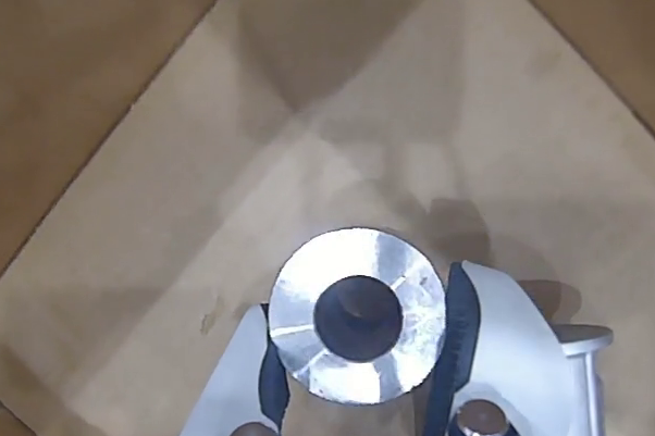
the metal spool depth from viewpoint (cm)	11.3
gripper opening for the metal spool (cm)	3.8
